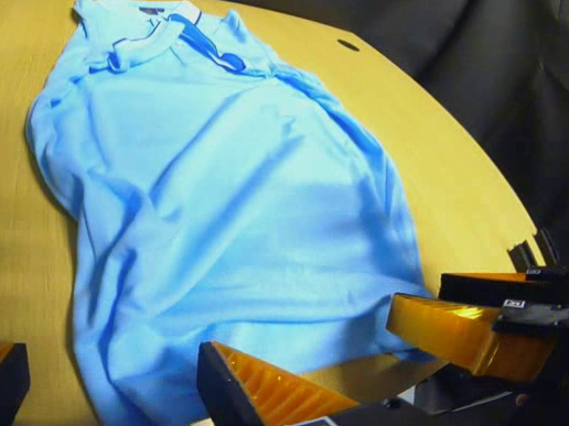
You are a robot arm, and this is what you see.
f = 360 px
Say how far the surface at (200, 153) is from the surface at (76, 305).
I'd say 149 mm.

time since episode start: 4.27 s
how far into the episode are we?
4.27 s

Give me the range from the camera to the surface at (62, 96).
Close to 217 mm.

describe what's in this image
A light blue sleeveless polo-style garment lies loosely spread and wrinkled on a yellowish table, with orange and black gripper fingers in the foreground.

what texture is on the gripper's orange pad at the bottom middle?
parallel ridges

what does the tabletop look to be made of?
light wood or wood laminate

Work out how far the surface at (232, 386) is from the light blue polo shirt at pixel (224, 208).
About 136 mm, straight-line.

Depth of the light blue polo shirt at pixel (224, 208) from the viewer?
222 mm or so.

